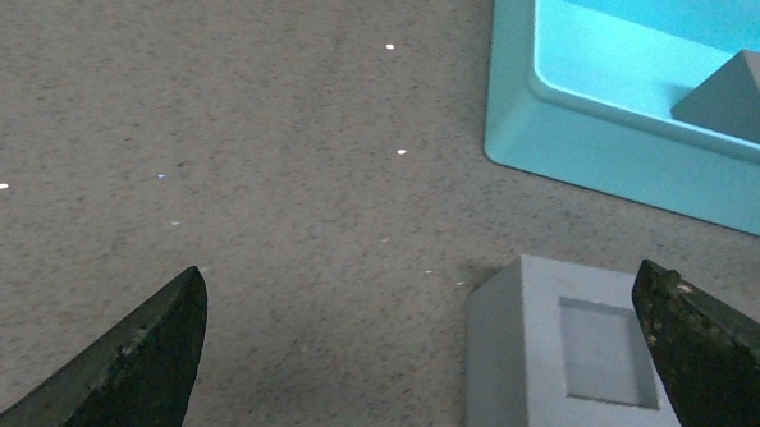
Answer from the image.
In the wrist image, what vertical offset does the square-recess cube seen at [563, 379] have from the end effector's pointing axis? Give it in cm. Round it.

down 13 centimeters

Give the along-axis distance from the fingertip plane to the square-recess cube seen at [563, 379]. Give it in cm. Round it.

about 8 centimeters

How far should you strafe to line up with the square-recess cube seen at [563, 379]? Give it in cm. Round it.

right 8 centimeters

